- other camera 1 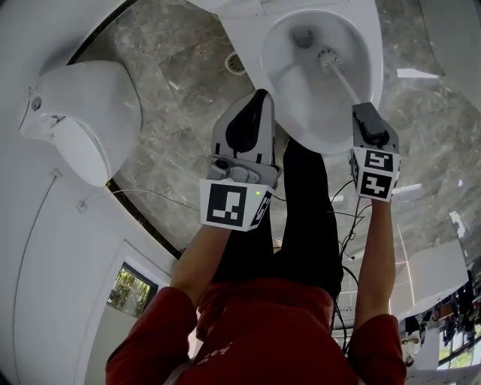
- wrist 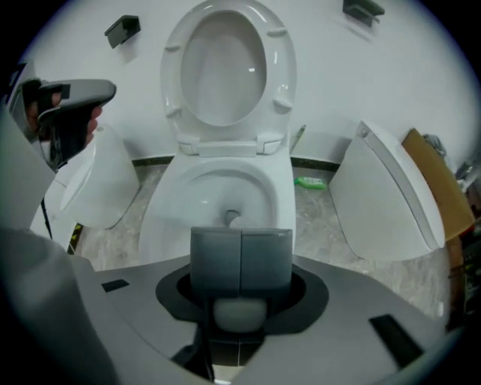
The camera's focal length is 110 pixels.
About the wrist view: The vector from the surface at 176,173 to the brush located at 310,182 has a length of 74.5 cm.
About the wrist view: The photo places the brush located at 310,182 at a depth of 68.1 cm.
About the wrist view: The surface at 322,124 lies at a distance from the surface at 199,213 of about 78.9 cm.
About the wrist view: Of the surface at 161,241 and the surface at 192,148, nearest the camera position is the surface at 161,241.
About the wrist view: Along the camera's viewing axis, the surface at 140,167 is 92.5 cm out.
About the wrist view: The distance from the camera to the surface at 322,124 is 51.8 cm.
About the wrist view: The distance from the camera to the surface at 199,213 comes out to 38.2 cm.
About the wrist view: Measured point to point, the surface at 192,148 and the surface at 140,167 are 110.3 cm apart.
